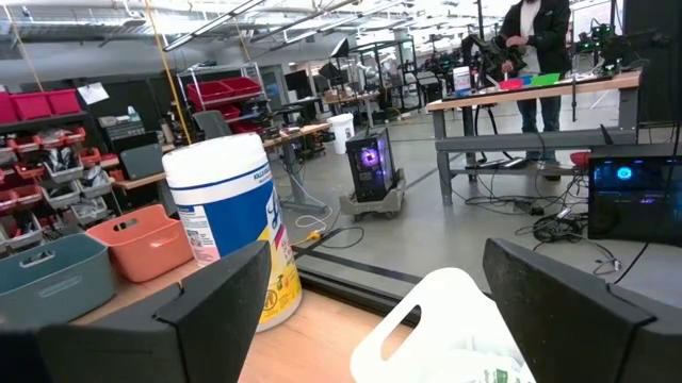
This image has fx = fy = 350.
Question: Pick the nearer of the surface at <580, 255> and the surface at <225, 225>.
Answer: The surface at <225, 225>

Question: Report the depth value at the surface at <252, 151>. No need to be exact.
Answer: 34 cm

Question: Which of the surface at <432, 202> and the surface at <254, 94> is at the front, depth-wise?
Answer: The surface at <432, 202>

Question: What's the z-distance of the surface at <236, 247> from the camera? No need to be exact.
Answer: 34 cm

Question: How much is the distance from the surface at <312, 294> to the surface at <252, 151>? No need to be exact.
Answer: 21 cm

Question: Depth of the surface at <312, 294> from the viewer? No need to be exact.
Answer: 45 cm

